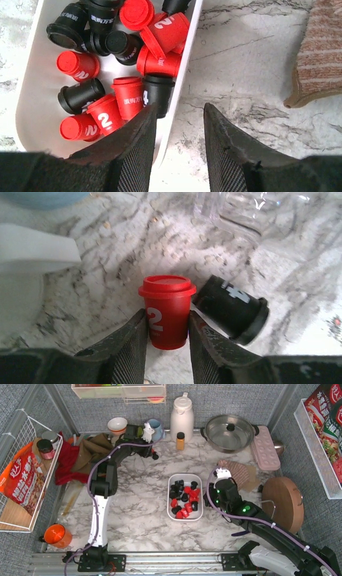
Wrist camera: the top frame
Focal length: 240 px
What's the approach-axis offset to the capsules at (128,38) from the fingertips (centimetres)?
10.7 centimetres

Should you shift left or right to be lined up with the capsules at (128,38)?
Left

